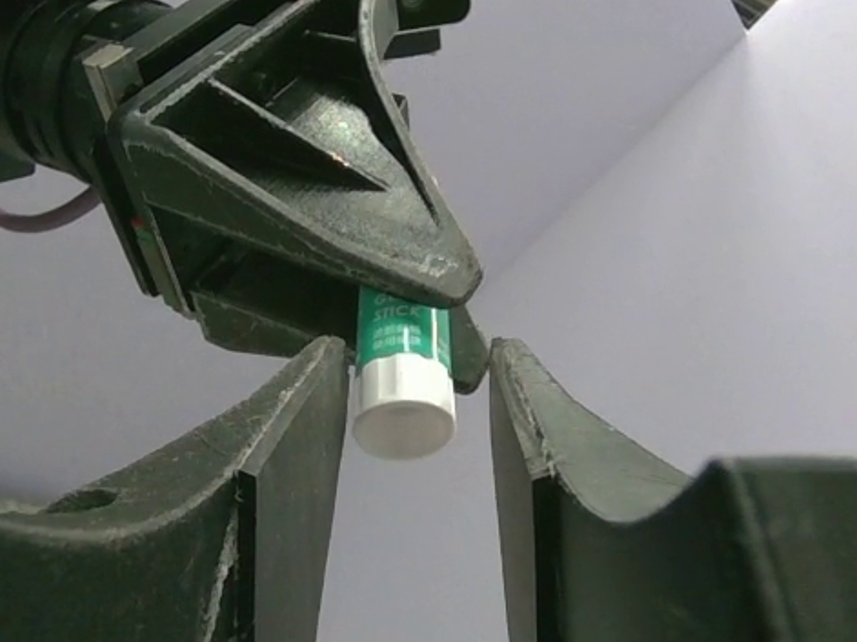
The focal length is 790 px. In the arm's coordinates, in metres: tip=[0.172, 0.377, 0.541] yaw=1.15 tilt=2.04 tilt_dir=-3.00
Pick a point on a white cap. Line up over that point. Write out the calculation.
White cap: pixel (404, 406)
Going straight down, the gripper lands at: (412, 365)
Error right in the picture ≈ 0.004 m
Error up in the picture ≈ -0.006 m
Picture right, in the arm's axes = (cos(yaw), sin(yaw)) = (cos(1.15), sin(1.15)) = (0.408, 0.913)
Picture up, in the arm's axes = (-sin(yaw), cos(yaw)) = (-0.913, 0.408)
Move = error right × picture right + error up × picture up = 0.004 × (0.408, 0.913) + (-0.006) × (-0.913, 0.408) = (0.007, 0.001) m
Target = tip + move = (0.172, 0.377) + (0.007, 0.001) = (0.179, 0.378) m
Distance to move = √(0.007² + 0.001²) = 0.007 m
Already lined up (within 0.02 m)? 0.007 < 0.02, so yes
